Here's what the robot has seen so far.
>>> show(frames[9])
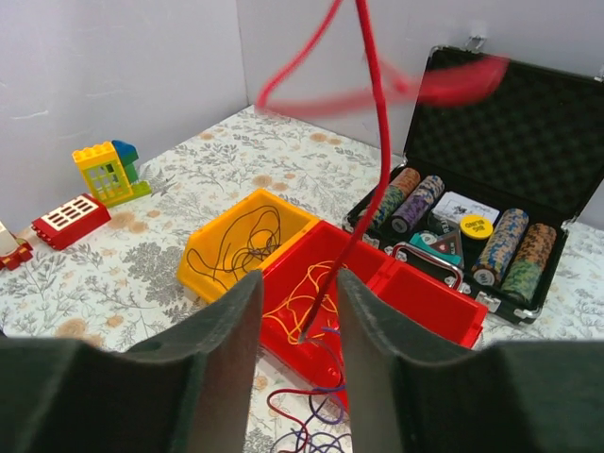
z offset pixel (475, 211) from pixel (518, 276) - 12.0 cm
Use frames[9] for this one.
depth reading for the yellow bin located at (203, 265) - 52.6 cm
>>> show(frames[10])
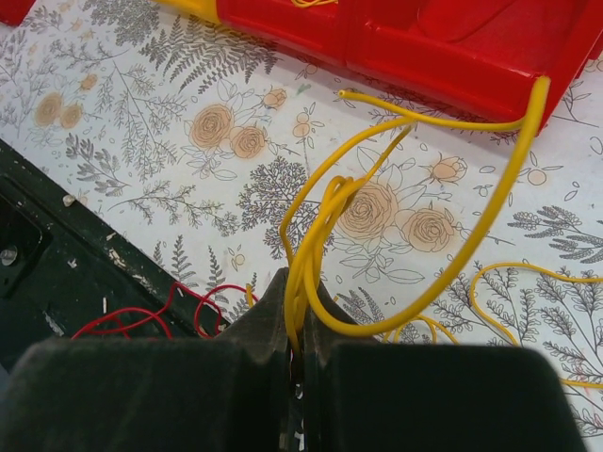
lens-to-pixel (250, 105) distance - 28.9 cm
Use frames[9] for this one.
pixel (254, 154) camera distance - 79.8 cm
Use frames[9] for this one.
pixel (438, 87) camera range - 61.4 cm
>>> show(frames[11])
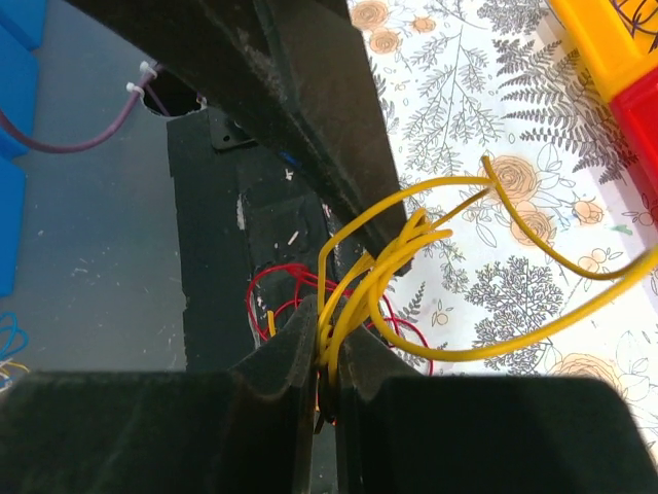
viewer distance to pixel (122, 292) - 32.1 cm
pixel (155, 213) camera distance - 34.3 cm
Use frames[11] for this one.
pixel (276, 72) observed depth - 6.7 cm
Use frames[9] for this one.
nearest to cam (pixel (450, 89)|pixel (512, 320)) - pixel (512, 320)
